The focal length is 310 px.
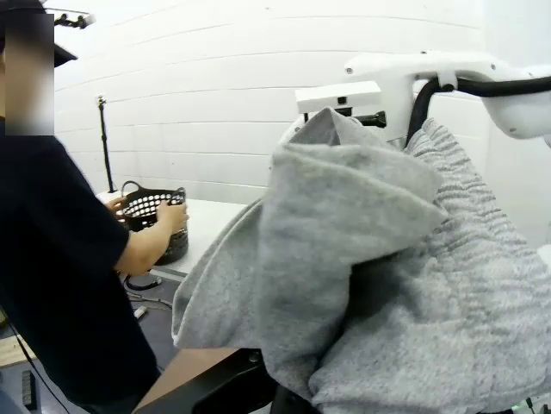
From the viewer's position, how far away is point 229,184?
185.0cm

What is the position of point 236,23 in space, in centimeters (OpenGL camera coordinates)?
(-21.1, 104.8, -151.7)

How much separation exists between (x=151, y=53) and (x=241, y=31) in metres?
0.628

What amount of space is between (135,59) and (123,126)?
48.4cm

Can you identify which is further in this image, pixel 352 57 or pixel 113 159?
pixel 113 159

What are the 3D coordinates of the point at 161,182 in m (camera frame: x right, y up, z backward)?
(-0.768, 0.195, -2.024)

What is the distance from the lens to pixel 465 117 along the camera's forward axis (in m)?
1.351

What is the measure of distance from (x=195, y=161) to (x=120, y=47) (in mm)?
1000

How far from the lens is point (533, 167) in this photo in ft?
4.224

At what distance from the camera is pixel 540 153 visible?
1247 mm

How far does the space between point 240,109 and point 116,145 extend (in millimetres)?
1034

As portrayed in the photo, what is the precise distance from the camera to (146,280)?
2241 mm

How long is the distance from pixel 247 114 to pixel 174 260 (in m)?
1.017

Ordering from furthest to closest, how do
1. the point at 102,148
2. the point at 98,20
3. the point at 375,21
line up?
1. the point at 102,148
2. the point at 98,20
3. the point at 375,21

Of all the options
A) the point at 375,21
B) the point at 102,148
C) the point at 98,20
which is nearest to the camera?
the point at 375,21

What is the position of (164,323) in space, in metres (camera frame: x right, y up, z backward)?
(-0.724, -0.740, -1.869)

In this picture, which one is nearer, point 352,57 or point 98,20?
point 352,57

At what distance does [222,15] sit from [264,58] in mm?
372

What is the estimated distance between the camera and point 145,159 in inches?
78.83

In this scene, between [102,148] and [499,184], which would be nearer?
[499,184]

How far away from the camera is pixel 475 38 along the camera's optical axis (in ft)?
3.925

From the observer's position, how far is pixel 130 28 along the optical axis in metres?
1.673

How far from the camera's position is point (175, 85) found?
5.742 ft
